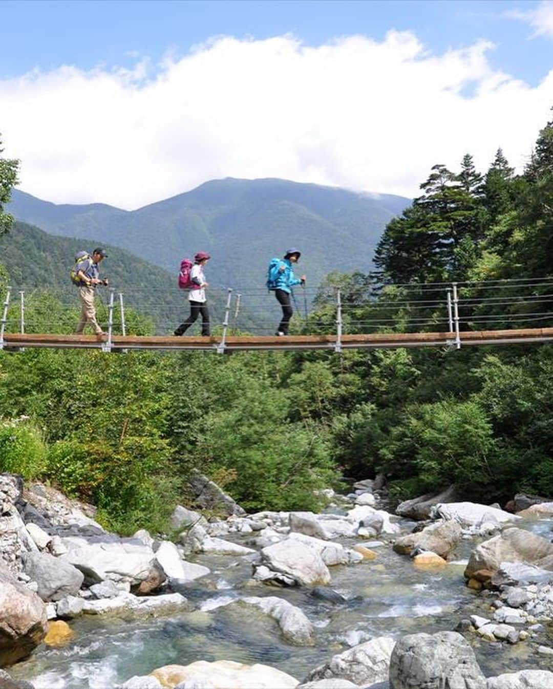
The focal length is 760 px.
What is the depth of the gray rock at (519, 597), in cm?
943.8
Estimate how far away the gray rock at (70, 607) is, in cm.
884.8
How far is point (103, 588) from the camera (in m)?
9.484
